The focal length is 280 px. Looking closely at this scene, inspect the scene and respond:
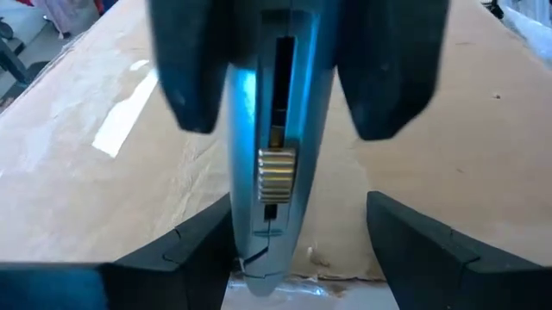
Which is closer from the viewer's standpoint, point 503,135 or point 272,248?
point 272,248

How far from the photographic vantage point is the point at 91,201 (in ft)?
0.429

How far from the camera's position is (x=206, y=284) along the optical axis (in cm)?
7.0

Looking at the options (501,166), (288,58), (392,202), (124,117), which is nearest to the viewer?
(288,58)

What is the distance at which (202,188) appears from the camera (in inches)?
5.13

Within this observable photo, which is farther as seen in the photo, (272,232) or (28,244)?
(28,244)

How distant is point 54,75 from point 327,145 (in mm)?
202

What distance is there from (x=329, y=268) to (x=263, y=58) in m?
0.083

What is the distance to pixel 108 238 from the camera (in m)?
0.118

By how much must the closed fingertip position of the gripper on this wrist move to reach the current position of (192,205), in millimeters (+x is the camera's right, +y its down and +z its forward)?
(-48, 2, 16)

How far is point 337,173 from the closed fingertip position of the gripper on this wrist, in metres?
0.029

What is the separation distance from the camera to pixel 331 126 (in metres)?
0.148

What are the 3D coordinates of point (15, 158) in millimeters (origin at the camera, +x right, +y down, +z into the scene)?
(-144, 1, 151)

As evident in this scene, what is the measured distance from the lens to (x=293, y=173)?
0.208ft

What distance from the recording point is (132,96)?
0.176 m

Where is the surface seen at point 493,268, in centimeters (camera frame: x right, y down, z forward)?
(4.3, 2.2, 5.5)

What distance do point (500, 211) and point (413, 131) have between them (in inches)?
1.99

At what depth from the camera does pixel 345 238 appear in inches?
4.34

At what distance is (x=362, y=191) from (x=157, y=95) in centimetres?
13.6

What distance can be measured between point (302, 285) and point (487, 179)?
93 mm

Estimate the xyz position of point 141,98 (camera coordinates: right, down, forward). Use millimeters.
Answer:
(-86, -37, 175)

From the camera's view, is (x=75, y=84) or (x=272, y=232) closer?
(x=272, y=232)

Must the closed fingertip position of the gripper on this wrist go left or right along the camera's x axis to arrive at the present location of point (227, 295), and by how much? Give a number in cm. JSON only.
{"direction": "left", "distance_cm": 2.8}

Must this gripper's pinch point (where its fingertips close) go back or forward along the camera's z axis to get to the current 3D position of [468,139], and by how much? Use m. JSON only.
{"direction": "forward", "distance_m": 0.025}

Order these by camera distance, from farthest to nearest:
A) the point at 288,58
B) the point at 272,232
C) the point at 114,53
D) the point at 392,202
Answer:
the point at 114,53, the point at 392,202, the point at 272,232, the point at 288,58

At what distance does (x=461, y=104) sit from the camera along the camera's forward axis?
15.0cm

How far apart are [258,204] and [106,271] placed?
1.49 inches
